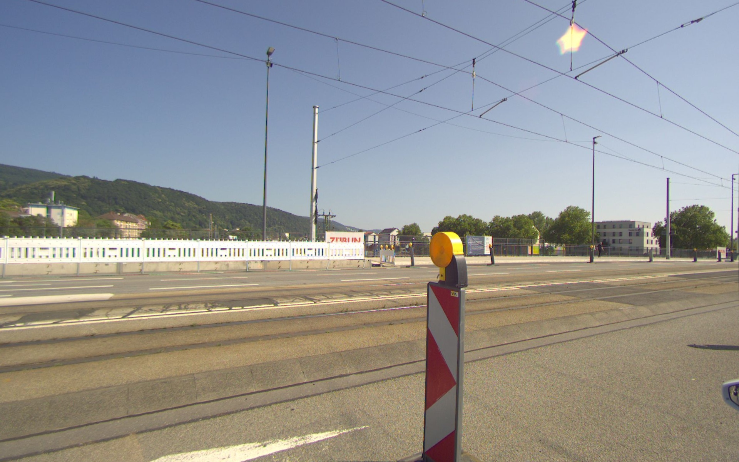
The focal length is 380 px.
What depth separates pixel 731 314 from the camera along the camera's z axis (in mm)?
7548

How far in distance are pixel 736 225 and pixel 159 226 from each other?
252 ft

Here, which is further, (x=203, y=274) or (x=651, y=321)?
(x=203, y=274)

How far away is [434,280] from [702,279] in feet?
30.3

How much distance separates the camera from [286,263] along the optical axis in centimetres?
1941

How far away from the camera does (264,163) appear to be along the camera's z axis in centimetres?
2249

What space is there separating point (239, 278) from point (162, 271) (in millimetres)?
4954

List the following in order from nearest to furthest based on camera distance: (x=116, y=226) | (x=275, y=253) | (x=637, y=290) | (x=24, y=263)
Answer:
(x=637, y=290) → (x=24, y=263) → (x=275, y=253) → (x=116, y=226)

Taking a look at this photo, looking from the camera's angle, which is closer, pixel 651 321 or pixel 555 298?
pixel 651 321

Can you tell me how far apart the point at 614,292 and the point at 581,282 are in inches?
73.4

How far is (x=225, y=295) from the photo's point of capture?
7938mm

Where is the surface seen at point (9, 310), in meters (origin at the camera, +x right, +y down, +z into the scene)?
(-5.87, 1.19, 6.12)

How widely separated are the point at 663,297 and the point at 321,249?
15111mm

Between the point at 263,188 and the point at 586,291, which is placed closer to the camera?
the point at 586,291

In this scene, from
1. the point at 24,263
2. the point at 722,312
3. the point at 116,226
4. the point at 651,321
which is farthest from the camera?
the point at 116,226

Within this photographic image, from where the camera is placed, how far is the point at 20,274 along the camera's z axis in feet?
46.0

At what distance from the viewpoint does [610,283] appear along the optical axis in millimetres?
11185

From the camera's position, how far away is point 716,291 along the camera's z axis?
32.7 ft

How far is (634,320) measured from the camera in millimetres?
6849

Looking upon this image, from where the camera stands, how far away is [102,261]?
1541 cm

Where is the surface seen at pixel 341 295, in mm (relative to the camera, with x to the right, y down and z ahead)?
(-670, 1283, 8256)

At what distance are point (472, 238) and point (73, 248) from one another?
3081 cm

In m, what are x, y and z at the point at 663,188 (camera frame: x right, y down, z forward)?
(36.43, -5.48, 47.38)
